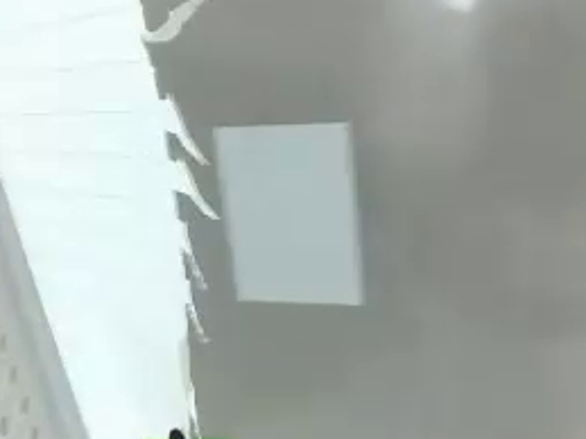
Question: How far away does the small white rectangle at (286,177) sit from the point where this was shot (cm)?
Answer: Depth: 20.7 centimetres.

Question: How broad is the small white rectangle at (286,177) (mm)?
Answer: It's about 35 millimetres across.

